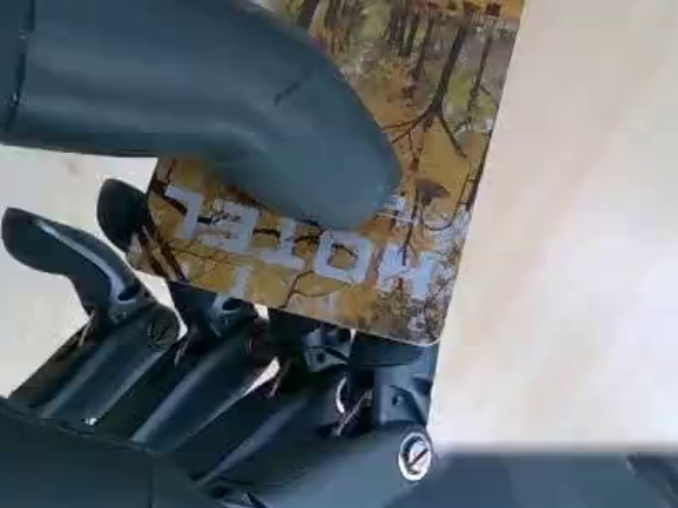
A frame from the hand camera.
Depth check: is the point at 562,271 in front of the point at 647,405 from the camera's point of view?
(A) No (B) Yes
=> (B)
At what distance from the camera does the point at 539,72 appear?
(A) 24.6 cm (B) 12.4 cm
=> (A)
Along the viewing direction, how far away is the point at 569,477?
(A) 137.2 cm (B) 373.2 cm (C) 83.2 cm (D) 226.3 cm
=> (A)
